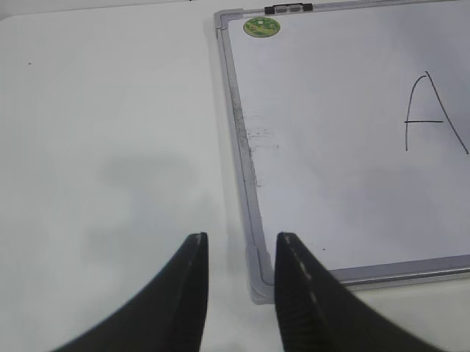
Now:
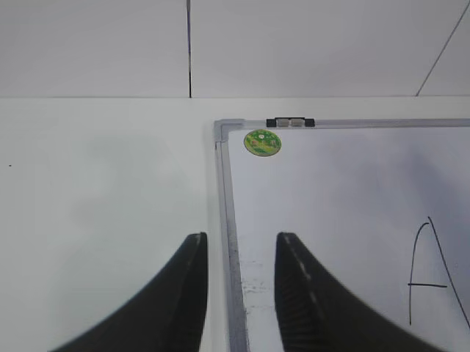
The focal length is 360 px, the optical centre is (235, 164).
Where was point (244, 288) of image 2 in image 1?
[249, 134]
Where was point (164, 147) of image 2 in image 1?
[169, 40]
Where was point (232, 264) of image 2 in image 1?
[236, 118]
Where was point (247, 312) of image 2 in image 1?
[251, 150]
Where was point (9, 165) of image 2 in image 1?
[30, 62]
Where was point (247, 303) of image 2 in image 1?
[251, 144]
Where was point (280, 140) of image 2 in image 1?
[279, 24]
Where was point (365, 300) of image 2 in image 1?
[362, 136]
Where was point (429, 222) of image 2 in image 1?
[426, 75]
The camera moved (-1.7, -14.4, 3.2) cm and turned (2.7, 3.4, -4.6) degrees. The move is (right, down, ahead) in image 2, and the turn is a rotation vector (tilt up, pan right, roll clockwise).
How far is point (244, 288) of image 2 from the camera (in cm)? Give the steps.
Match in image 1: (249, 134)
Lens distortion: small
Corrected for the turn = (249, 134) rotated by (-2.7, -3.4, 4.6) degrees = (229, 151)
Parallax in y = 151 - 288 = -137 px
Pixels from centre = 151 - 164 = -13 px
Depth = (focal length * move down - pixels from centre * move ahead) / parallax = (360 * (-14.4) - (-13) * 3.2) / (-137) = (-5184 - (-41.6)) / (-137) = -5142.4 / (-137) = 37.5 cm
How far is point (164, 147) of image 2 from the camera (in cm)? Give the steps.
Match in image 1: (169, 40)
Lens distortion: small
Corrected for the turn = (169, 40) rotated by (-2.7, -3.4, 4.6) degrees = (157, 52)
Parallax in y = 52 - 147 = -95 px
Pixels from centre = 52 - 164 = -112 px
Depth = (focal length * move down - pixels from centre * move ahead) / parallax = (360 * (-14.4) - (-112) * 3.2) / (-95) = (-5184 - (-358.4)) / (-95) = -4825.6 / (-95) = 50.8 cm
